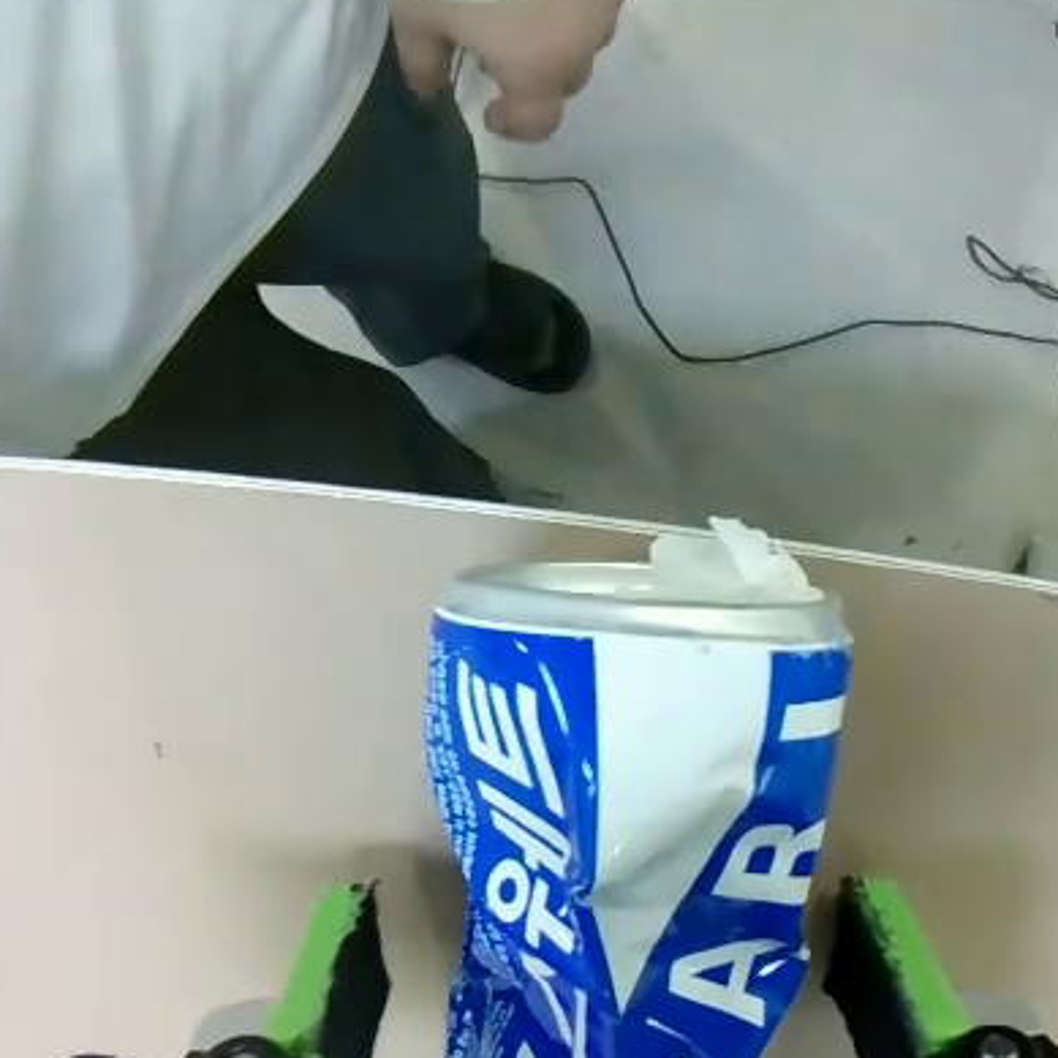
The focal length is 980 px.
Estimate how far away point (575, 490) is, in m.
1.020
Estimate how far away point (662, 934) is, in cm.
11.2
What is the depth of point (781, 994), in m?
0.120
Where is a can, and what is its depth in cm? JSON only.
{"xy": [637, 909], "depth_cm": 11.0}
